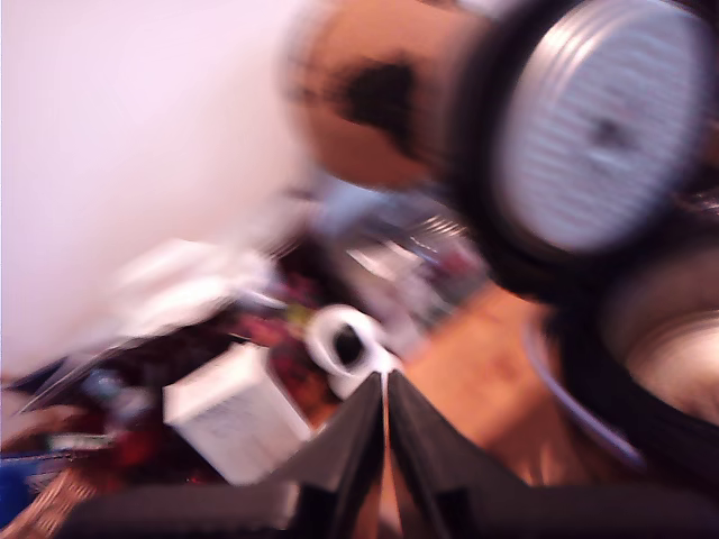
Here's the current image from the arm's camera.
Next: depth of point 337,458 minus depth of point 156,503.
~31 mm.
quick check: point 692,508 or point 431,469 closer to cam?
Point 692,508.
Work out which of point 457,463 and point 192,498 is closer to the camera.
Point 192,498.
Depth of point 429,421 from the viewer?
~101 mm.
